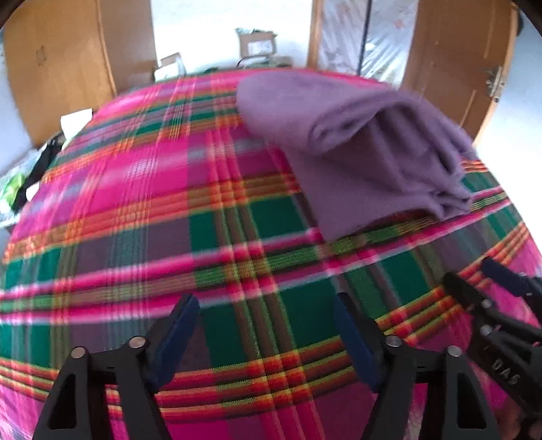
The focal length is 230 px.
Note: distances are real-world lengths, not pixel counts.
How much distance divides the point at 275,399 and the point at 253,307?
0.053 meters

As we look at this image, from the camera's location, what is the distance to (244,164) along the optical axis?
0.655ft

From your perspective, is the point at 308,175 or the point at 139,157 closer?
the point at 308,175

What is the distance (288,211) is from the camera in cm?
16.4

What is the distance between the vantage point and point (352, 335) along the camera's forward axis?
8.1 centimetres

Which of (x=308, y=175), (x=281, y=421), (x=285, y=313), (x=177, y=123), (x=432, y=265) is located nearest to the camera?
(x=281, y=421)

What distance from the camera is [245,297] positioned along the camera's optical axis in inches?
4.74

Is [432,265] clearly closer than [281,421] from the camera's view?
No

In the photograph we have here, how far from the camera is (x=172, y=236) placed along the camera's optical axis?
0.146 metres

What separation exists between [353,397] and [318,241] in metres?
0.100

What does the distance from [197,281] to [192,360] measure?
4.7cm

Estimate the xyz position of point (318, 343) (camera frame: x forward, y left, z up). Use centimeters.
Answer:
(10.4, -2.5, -6.5)

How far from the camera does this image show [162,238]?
144 mm

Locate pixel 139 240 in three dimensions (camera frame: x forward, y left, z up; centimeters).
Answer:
(14.1, 9.4, -1.3)

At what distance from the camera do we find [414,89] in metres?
1.035

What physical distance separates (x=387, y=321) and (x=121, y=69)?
153.7 centimetres

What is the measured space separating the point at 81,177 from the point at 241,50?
1.226 meters

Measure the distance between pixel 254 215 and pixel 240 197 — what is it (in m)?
0.022

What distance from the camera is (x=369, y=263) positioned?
0.137 meters

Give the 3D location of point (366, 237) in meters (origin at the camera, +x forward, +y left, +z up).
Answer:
(0.150, -0.068, -0.012)

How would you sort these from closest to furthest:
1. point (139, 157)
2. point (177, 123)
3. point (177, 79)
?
1. point (139, 157)
2. point (177, 123)
3. point (177, 79)

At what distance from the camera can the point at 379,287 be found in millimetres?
125

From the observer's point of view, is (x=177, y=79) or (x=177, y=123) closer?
(x=177, y=123)
